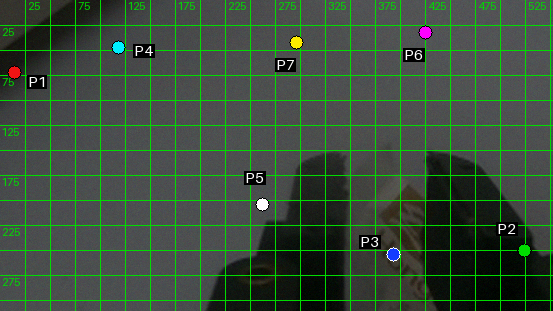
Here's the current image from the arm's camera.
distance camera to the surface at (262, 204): 15.1 cm
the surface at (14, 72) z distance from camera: 18.9 cm
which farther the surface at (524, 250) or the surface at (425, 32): the surface at (425, 32)
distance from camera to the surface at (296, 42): 19.4 cm
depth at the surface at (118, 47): 19.5 cm
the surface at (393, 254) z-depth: 10.7 cm
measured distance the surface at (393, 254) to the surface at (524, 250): 4.1 cm
